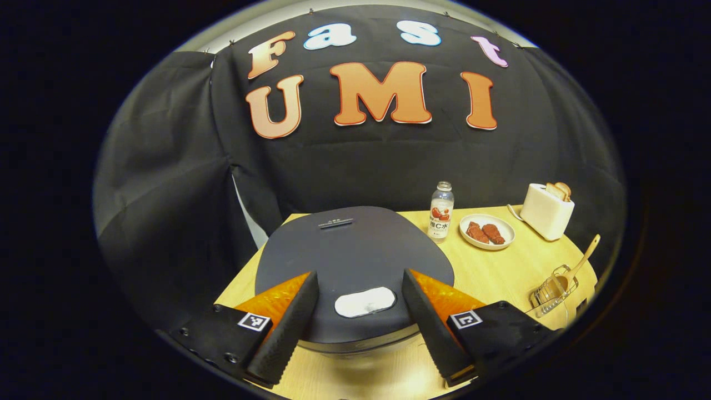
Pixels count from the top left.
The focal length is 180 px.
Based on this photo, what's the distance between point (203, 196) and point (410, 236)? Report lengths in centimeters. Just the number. 87.3
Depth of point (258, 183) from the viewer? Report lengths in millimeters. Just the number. 894
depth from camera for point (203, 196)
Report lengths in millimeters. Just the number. 604
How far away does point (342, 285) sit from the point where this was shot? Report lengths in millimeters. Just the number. 148
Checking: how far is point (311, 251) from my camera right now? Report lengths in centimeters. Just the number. 20.0
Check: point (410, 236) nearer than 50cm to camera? Yes
